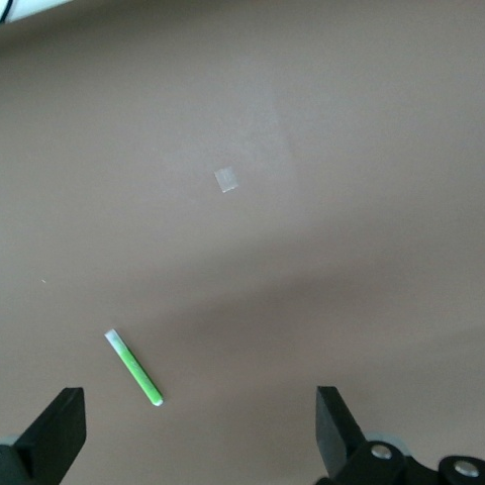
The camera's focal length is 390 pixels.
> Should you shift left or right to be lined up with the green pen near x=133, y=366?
left
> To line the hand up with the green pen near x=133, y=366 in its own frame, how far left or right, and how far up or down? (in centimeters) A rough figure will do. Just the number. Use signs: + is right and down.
-13, 15
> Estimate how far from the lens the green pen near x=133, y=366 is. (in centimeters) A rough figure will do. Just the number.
57
